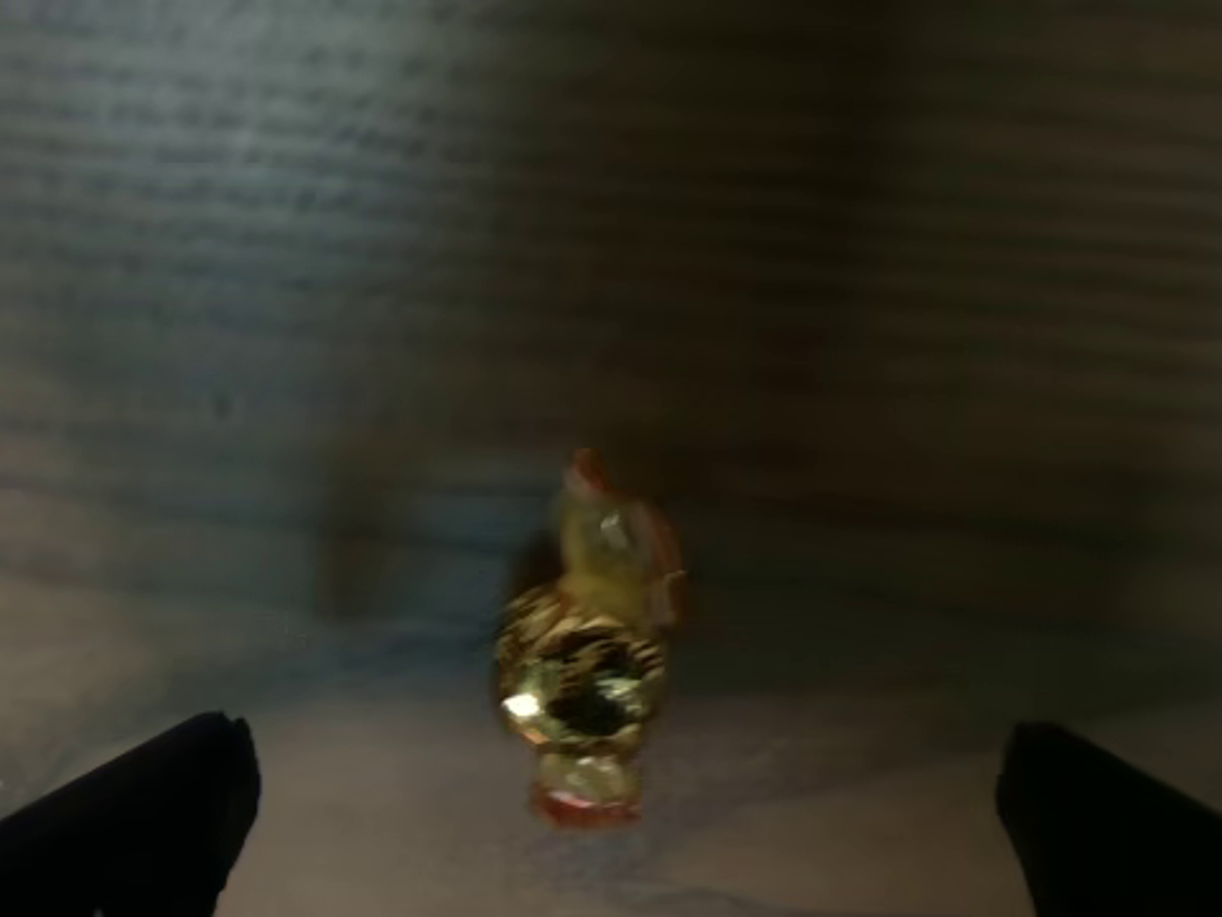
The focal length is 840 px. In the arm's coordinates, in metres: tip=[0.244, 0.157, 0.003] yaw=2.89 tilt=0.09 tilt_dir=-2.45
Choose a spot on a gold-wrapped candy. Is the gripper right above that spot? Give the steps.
Gold-wrapped candy: at (586, 668)
Where the gripper would land: (638, 701)
Offset right in the image ≈ -0.006 m
Offset up in the image ≈ 0.005 m
Image right, in the arm's axes = (cos(yaw), sin(yaw)) = (cos(2.89), sin(2.89)) = (-0.969, 0.249)
Image up, in the arm's axes = (-sin(yaw), cos(yaw)) = (-0.249, -0.969)
Move = offset right × image right + offset up × image up = -0.006 × (-0.969, 0.249) + 0.005 × (-0.249, -0.969) = (0.005, -0.006) m
New position = tip + move = (0.244, 0.157) + (0.005, -0.006) = (0.249, 0.151) m
Distance to move = √(0.005² + (-0.006)²) = 0.008 m
Lined up (within 0.02 m)? 0.008 < 0.02, so yes
